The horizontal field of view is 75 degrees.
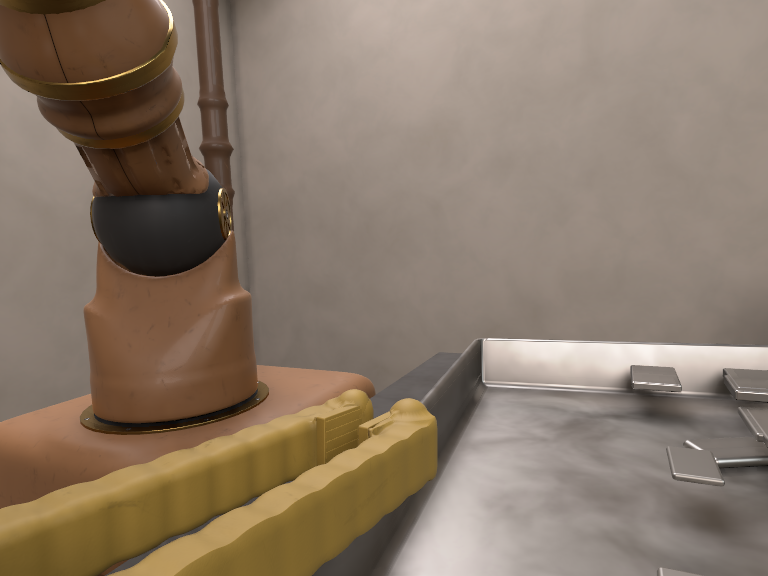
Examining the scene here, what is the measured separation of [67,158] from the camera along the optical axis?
175.5cm

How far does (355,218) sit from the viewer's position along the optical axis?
2.314 metres

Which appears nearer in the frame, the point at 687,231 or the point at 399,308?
the point at 687,231

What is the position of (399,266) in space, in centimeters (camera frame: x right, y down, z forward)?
(7.0, -9.7, 224.4)

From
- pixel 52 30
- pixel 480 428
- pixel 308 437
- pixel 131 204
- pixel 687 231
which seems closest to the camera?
pixel 308 437

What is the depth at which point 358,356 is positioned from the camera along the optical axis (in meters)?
2.381

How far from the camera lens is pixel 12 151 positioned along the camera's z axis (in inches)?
62.83

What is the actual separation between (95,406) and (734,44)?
2.068 meters

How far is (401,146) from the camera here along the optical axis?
2182 millimetres

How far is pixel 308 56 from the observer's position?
2333mm

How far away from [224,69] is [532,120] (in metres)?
1.516

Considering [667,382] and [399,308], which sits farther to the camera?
[399,308]

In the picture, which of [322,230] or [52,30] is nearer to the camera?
[52,30]

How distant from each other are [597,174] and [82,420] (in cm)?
182.6

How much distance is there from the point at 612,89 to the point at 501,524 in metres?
1.908

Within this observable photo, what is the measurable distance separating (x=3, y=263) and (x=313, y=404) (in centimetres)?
149.3

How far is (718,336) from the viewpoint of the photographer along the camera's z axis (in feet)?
5.752

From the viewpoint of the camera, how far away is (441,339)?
86.36 inches

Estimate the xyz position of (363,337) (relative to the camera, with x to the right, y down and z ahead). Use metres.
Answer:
(-0.097, 0.234, 2.359)

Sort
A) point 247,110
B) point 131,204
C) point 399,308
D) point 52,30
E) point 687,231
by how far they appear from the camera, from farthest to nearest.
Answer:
point 247,110 > point 399,308 > point 687,231 > point 131,204 > point 52,30

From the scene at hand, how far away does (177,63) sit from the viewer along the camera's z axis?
7.196 feet

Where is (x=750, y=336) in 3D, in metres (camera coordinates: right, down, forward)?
(1.259, 0.167, 1.714)

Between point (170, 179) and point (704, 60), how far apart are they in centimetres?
188.0
